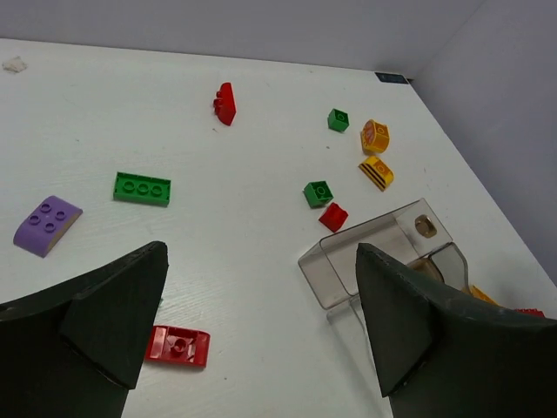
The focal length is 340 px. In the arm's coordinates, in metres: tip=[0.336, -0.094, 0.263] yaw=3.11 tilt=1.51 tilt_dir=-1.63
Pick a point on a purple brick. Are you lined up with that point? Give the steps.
Purple brick: pixel (43, 228)
Going straight down, the gripper lands at: (169, 360)
Error right in the image ≈ -0.144 m
Error up in the image ≈ 0.106 m
Image right, in the arm's axes = (cos(yaw), sin(yaw)) = (cos(3.11), sin(3.11)) = (-1.000, 0.032)
Image up, in the arm's axes = (-sin(yaw), cos(yaw)) = (-0.032, -1.000)
Move = error right × image right + error up × image up = -0.144 × (-1.000, 0.032) + 0.106 × (-0.032, -1.000) = (0.141, -0.111) m
New position = tip + move = (0.336, -0.094) + (0.141, -0.111) = (0.477, -0.205) m
Distance to move = √(0.141² + (-0.111)²) = 0.179 m
Lined up (within 0.02 m)? 0.179 ≥ 0.02, so no
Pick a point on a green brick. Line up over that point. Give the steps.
Green brick: pixel (132, 187)
Going straight down, the gripper lands at: (169, 360)
Error right in the image ≈ -0.077 m
Error up in the image ≈ 0.188 m
Image right, in the arm's axes = (cos(yaw), sin(yaw)) = (cos(3.11), sin(3.11)) = (-1.000, 0.032)
Image up, in the arm's axes = (-sin(yaw), cos(yaw)) = (-0.032, -1.000)
Move = error right × image right + error up × image up = -0.077 × (-1.000, 0.032) + 0.188 × (-0.032, -1.000) = (0.071, -0.190) m
New position = tip + move = (0.336, -0.094) + (0.071, -0.190) = (0.407, -0.284) m
Distance to move = √(0.071² + (-0.190)²) = 0.203 m
Lined up before moving (within 0.02 m)? 0.203 ≥ 0.02, so no
